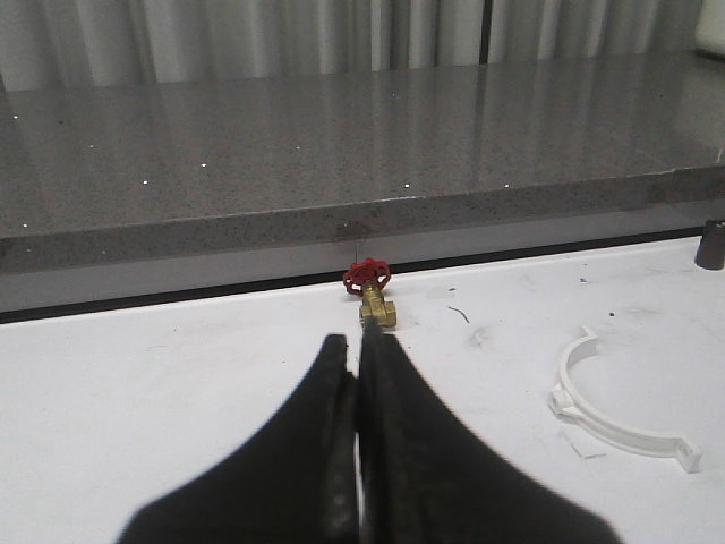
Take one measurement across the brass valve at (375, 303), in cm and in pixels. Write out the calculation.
Physical span ~ 3.0 cm
Edge pixels: (363, 303), (393, 303)
Span in the image = 393 - 363 = 30 px
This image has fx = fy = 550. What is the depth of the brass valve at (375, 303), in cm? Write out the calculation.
Depth = focal length * physical span / span in the image = 550 * 3.0 / 30 = 55.0 cm
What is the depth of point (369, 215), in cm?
59.9
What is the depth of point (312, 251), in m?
0.613
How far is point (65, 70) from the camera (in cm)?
107.3
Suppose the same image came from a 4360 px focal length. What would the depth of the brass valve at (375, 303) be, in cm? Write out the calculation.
Depth = focal length * physical span / span in the image = 4360 * 3.0 / 30 = 436.0 cm
